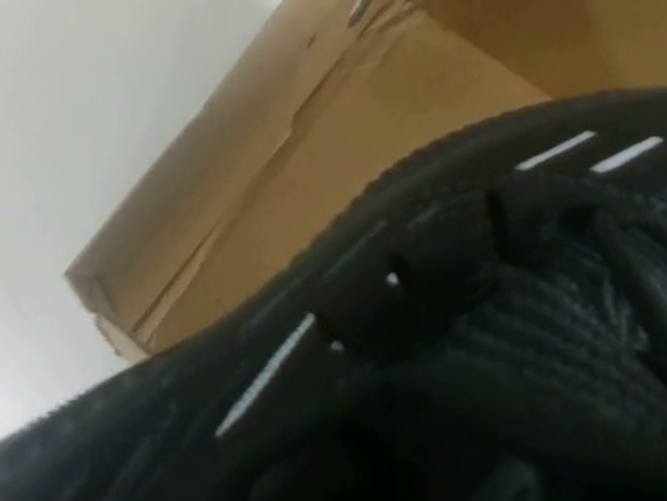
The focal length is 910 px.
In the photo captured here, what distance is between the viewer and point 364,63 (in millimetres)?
422

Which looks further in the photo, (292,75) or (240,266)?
(240,266)

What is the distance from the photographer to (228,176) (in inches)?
12.75

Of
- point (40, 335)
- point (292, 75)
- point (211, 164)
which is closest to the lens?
point (211, 164)

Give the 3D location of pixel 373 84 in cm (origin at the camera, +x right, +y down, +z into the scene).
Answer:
(1.8, -7.5, 42.3)

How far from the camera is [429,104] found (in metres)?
0.424

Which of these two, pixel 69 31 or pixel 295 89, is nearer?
pixel 295 89

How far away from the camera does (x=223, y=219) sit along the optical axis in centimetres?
38.9

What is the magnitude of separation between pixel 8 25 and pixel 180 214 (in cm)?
18.2

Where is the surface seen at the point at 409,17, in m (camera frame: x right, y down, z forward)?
(0.035, -0.106, 0.429)

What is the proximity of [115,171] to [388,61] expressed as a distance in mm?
134

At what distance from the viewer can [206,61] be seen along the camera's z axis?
0.419m

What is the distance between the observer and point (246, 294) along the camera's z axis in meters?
0.387

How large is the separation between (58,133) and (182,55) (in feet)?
0.217

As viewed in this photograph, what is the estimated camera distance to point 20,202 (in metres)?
0.390

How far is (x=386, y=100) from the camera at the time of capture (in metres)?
0.422

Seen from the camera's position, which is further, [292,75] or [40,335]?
[40,335]

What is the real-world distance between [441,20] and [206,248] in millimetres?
152

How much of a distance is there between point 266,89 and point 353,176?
4.79 inches

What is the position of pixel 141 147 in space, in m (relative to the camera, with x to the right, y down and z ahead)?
(-0.085, -0.046, 0.404)

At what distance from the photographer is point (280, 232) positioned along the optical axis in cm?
39.7

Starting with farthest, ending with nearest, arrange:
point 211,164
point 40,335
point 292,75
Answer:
point 40,335 → point 292,75 → point 211,164
